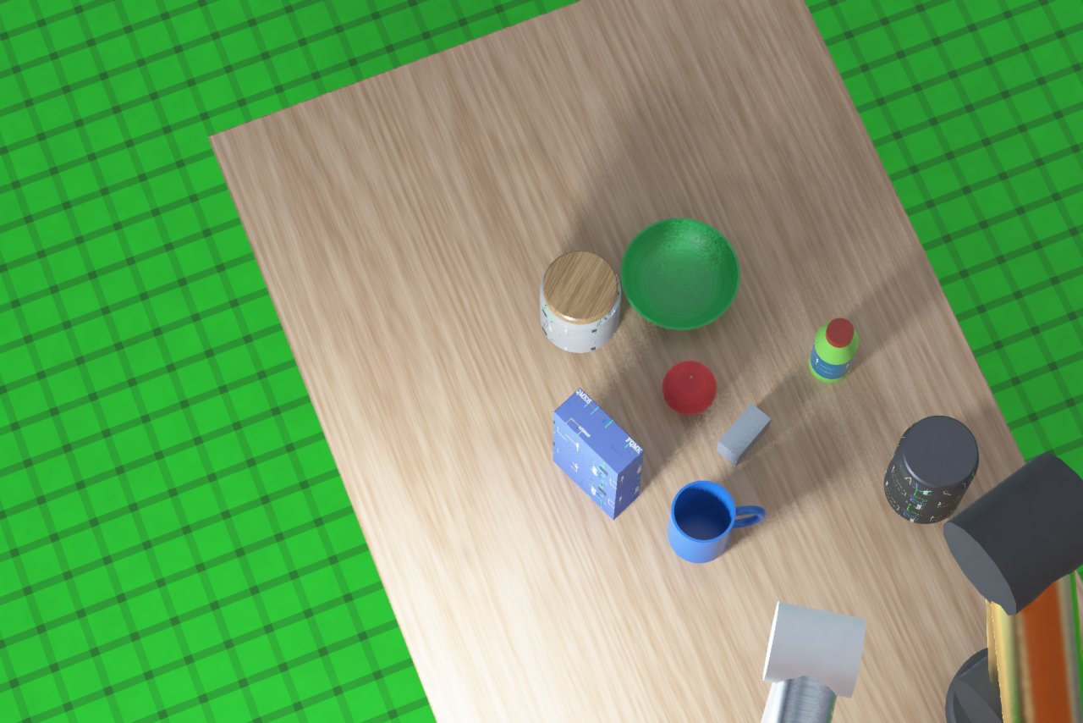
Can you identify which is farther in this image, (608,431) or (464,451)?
(464,451)

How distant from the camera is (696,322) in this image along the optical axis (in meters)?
2.954

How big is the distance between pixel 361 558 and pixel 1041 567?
4.805ft

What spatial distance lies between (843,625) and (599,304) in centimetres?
72.5

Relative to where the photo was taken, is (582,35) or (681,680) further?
(582,35)

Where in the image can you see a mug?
(706,521)

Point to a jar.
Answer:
(579, 301)

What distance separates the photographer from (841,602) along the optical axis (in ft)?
9.425

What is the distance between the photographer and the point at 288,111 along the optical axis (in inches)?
120.45

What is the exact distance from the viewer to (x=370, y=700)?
3.589 meters

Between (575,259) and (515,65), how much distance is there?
30.9 cm

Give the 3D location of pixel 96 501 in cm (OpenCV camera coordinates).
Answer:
(-62.4, 19.6, 367.9)

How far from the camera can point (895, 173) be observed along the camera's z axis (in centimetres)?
383.4

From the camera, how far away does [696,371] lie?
2.900m

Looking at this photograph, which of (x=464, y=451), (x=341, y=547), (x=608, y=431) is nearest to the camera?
(x=608, y=431)

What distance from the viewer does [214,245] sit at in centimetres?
380.1

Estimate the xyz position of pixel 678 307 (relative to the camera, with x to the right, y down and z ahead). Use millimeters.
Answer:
(156, -61, 2977)

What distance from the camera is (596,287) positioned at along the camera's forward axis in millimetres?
2878

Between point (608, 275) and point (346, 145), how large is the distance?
0.376m
